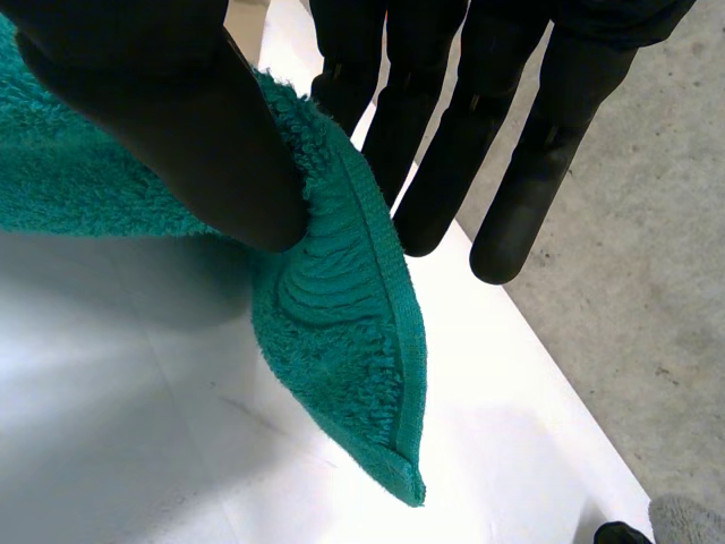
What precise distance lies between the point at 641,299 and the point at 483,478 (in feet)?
1.23

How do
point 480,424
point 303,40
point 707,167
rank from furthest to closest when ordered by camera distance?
point 303,40
point 707,167
point 480,424

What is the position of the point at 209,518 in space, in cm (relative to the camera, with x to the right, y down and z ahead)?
(-6.2, 10.4, 18.4)

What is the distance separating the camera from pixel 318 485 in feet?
0.76

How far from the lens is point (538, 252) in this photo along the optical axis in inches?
24.93

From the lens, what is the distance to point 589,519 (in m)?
0.41

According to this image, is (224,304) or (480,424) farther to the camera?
(480,424)

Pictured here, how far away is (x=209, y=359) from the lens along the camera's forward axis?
23.0 cm

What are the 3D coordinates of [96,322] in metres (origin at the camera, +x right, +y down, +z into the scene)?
(-0.118, 0.024, 0.201)

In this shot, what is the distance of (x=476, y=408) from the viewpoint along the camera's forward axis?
388 mm

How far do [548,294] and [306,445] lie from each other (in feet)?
1.62

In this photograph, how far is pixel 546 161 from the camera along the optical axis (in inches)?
4.60

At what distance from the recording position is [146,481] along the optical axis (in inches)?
6.93

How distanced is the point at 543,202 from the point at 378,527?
8.05 inches

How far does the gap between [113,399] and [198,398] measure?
39 mm

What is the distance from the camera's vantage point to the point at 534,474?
15.39 inches

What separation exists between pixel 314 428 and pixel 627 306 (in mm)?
498

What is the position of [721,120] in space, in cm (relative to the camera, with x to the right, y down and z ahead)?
(41.7, -17.0, 50.9)

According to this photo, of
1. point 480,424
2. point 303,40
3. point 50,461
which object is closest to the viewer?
point 50,461

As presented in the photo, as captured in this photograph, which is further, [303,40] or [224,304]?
[303,40]

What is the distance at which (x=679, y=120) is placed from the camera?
1.739 ft

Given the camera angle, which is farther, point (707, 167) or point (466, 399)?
point (707, 167)

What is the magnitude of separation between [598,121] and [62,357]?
63.0cm
